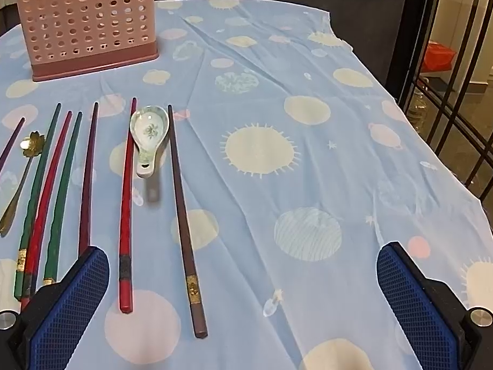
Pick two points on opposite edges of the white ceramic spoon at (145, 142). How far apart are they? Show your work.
Physical span ~ 3.0 cm
Opposite edges: (134, 142), (167, 142)
Apparent span = 167 - 134 = 33 px
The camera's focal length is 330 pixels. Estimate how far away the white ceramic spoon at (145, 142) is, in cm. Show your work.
Distance = focal length * physical span / apparent span = 330 * 3.0 / 33 = 30.0 cm
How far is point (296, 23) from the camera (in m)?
0.577
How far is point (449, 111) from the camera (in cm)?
98.0
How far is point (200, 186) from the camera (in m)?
0.260
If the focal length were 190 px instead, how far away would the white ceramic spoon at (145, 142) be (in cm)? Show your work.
Distance = focal length * physical span / apparent span = 190 * 3.0 / 33 = 17.3 cm
